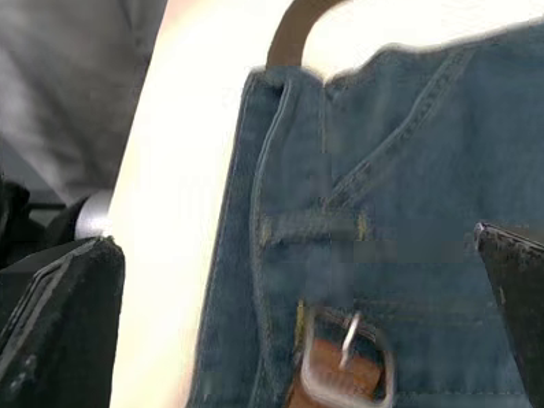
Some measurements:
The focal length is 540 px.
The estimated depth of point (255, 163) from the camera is 11 inches.
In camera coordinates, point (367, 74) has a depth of 12 inches.
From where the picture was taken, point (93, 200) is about 14 inches away.
